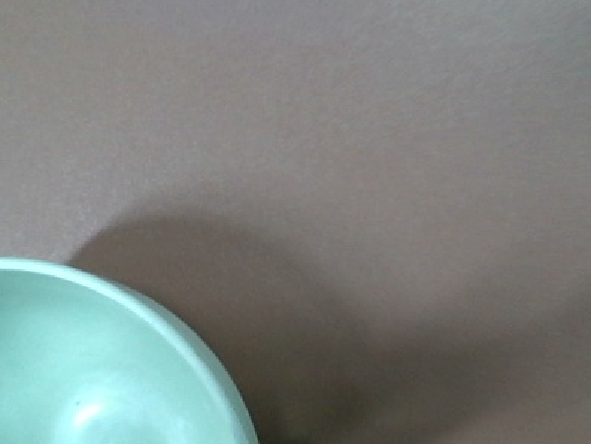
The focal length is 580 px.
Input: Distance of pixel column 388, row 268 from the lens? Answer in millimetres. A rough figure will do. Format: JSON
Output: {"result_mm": 179}
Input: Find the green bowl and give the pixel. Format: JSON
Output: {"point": [0, 411]}
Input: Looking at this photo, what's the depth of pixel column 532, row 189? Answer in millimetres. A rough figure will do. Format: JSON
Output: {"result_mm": 169}
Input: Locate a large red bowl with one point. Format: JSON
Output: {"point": null}
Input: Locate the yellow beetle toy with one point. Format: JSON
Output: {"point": null}
